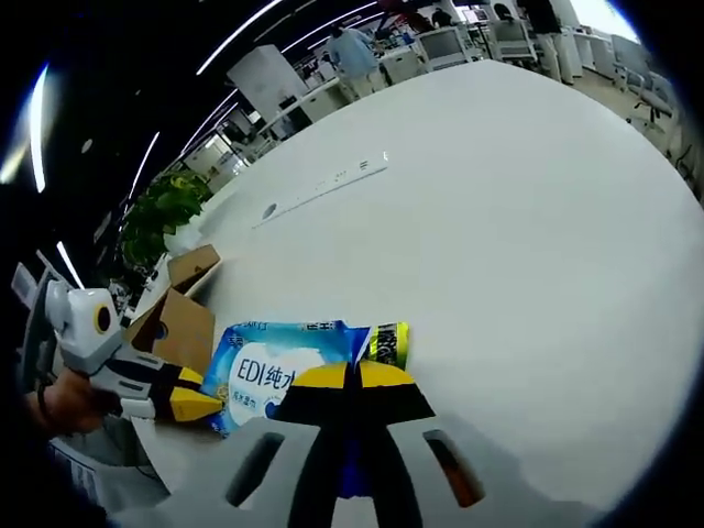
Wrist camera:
Find the depth of the brown box at (176, 319).
9.7 inches.

how far away is the pack at (275, 369) from the camera in this shot
5.5 inches.

Work out how far the leafy plant at (160, 215) is from the camera's viewpoint.
20.2 inches.

between the spot at pixel (271, 347) and the spot at pixel (406, 228) which is further from camera
The spot at pixel (406, 228).

What's the length of the vector from the brown box at (176, 319) to the pack at (275, 369)?
8.7 inches.

Depth-wise, the spot at pixel (425, 285) or the spot at pixel (165, 257): which comes first?
The spot at pixel (425, 285).

Kindly provide the distance between the spot at pixel (245, 405) and the spot at pixel (281, 211).
13.3 inches.

